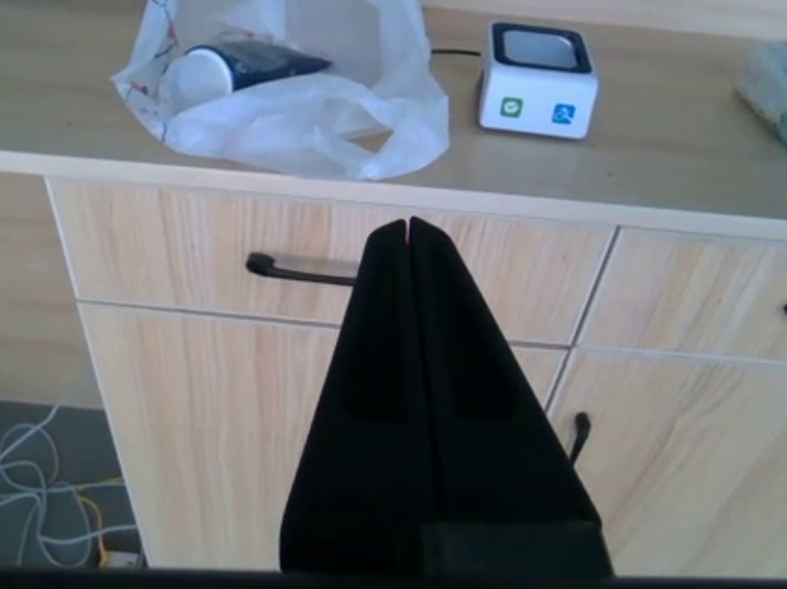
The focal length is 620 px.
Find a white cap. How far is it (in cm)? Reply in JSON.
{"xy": [197, 83], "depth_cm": 50.5}
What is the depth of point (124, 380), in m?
0.62
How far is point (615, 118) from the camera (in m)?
0.60
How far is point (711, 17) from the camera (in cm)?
83.3
